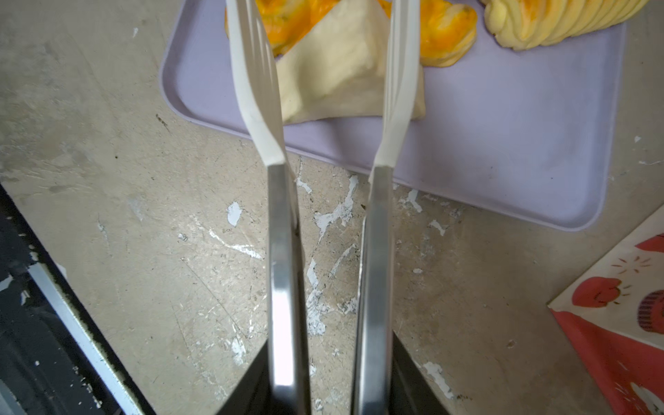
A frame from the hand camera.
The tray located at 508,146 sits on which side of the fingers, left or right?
right
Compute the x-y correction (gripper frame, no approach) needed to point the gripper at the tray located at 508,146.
right by 6.3in; up by 1.6in
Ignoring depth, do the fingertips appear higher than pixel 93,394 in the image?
yes
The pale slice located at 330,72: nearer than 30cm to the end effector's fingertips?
yes
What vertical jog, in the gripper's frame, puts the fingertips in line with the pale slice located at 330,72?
up by 3.7in
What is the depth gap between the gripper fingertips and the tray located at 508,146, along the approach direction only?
~5.9in
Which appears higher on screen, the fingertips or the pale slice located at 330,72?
the pale slice located at 330,72
